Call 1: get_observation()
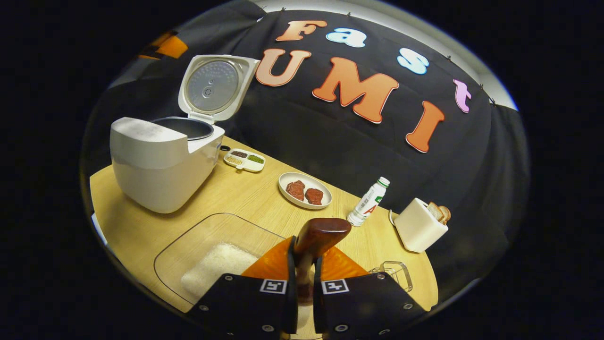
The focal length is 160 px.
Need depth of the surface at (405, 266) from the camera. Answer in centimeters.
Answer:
It's about 29.7 cm away.
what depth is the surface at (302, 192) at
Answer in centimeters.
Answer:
Around 52.9 cm.
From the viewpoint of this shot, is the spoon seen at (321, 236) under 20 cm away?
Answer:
Yes
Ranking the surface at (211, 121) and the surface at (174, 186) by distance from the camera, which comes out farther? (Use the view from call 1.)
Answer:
I'd go with the surface at (211, 121).
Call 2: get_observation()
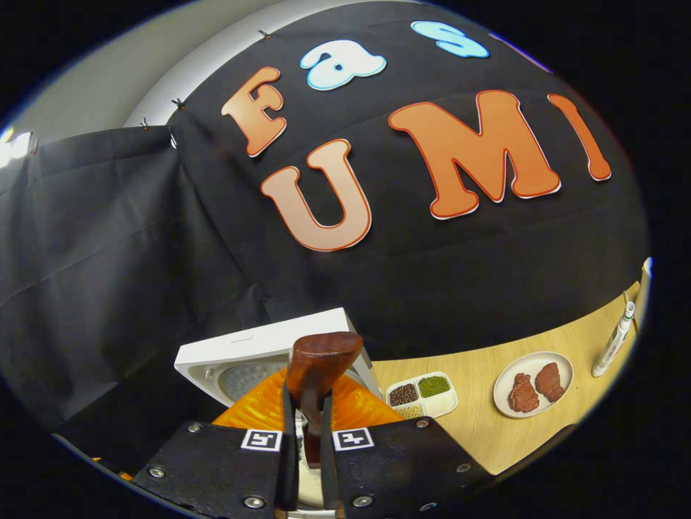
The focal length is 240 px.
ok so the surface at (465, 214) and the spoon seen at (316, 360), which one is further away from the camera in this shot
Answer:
The surface at (465, 214), by depth.
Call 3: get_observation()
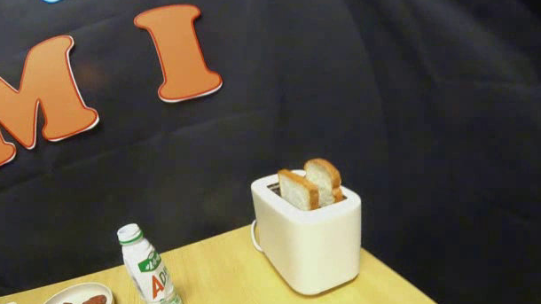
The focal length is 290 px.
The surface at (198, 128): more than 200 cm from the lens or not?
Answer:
No
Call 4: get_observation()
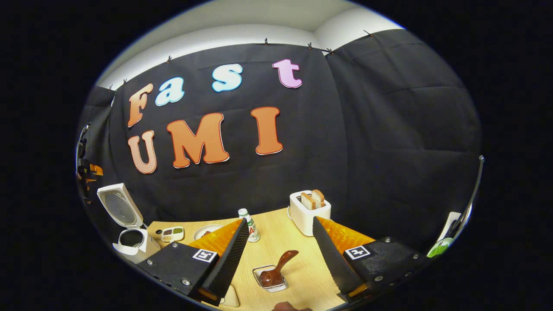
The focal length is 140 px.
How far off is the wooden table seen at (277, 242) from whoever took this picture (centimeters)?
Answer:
48.9 cm.
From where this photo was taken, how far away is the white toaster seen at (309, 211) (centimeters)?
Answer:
Looks like 46.4 cm.
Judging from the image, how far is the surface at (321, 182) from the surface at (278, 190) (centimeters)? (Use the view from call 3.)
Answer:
Around 9.9 cm, point to point.
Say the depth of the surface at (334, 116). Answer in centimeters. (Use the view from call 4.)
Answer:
88.5 cm from the camera.
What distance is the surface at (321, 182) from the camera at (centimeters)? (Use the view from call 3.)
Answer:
43.0 cm from the camera.
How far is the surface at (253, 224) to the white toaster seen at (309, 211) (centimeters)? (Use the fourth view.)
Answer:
That's roughly 23.5 cm.
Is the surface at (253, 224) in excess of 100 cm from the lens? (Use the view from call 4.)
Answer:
No
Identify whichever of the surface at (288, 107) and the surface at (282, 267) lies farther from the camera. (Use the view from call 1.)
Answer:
Farther: the surface at (288, 107)
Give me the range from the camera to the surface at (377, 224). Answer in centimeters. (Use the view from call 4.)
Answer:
The surface at (377, 224) sits about 65.0 cm away.
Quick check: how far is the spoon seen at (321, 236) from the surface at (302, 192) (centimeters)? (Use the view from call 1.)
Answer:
It comes to 44.7 cm.
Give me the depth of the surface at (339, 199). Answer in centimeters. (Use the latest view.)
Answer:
Its depth is about 96.7 cm.
